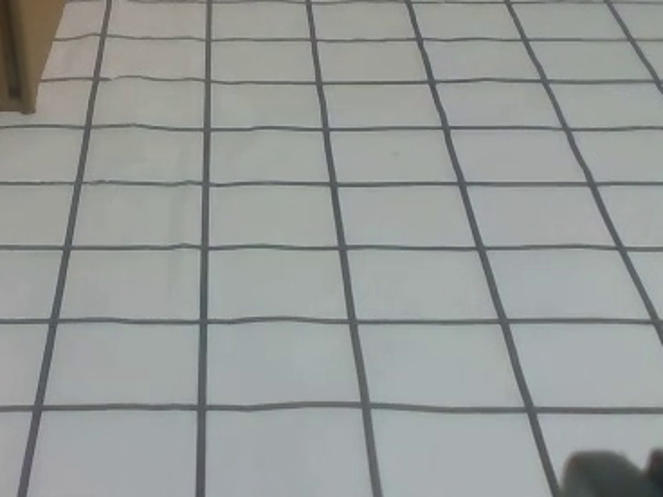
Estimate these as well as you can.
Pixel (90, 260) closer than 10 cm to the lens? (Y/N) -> N.
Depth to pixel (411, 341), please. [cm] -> 34.7 cm.
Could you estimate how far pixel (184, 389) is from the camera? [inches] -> 12.7 in.
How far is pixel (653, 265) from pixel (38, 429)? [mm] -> 215 mm.
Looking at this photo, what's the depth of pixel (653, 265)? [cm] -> 38.8 cm.
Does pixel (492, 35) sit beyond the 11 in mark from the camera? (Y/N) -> Y.
